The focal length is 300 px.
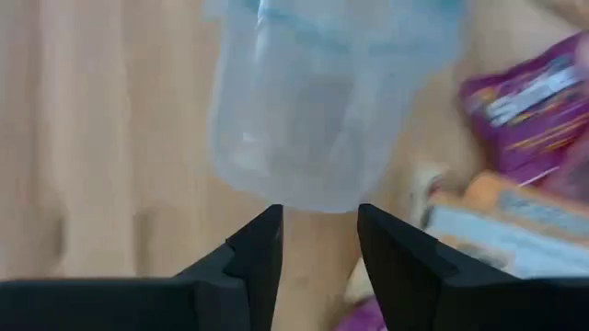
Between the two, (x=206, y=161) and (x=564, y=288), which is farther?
(x=206, y=161)

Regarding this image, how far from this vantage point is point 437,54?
8.50 inches

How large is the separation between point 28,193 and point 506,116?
0.342 meters

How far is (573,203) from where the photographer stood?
0.185 meters

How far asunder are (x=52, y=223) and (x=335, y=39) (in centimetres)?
24.7

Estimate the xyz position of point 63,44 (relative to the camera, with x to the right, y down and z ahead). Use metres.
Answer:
(-0.188, -0.100, 0.237)

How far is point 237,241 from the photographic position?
0.245ft

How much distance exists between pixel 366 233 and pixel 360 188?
110mm

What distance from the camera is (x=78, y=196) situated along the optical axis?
21.7 cm

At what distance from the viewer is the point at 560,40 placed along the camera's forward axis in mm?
191

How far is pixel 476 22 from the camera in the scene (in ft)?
0.716

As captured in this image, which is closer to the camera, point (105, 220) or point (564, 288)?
point (564, 288)

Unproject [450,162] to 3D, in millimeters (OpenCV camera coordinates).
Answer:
(105, -4, 203)

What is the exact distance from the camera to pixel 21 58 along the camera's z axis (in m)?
0.233

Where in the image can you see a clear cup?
[321, 101]

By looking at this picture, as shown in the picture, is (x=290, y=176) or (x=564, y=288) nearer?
(x=564, y=288)

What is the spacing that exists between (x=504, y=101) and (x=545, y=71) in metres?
0.031

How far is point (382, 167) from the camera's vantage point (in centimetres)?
20.5
